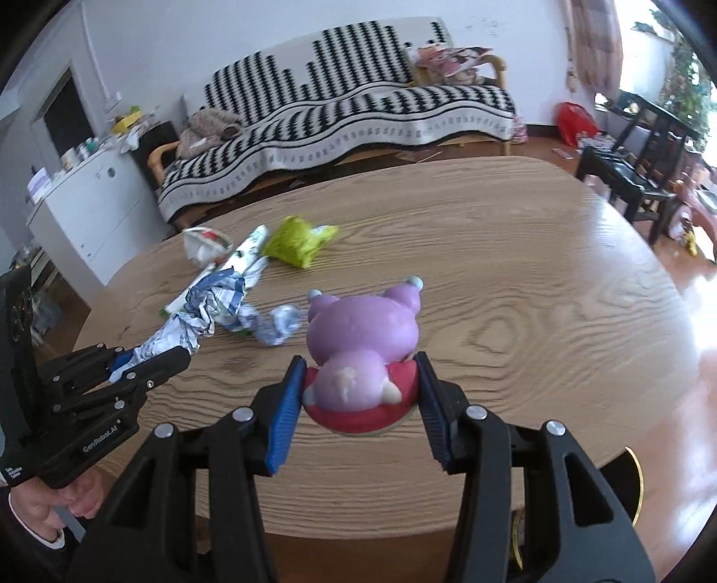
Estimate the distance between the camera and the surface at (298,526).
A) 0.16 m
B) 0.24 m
A) 0.16 m

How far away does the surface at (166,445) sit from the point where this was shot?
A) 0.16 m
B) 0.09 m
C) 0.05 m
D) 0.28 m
C) 0.05 m

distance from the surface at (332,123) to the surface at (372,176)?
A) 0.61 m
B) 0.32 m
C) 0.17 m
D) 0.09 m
A) 0.61 m

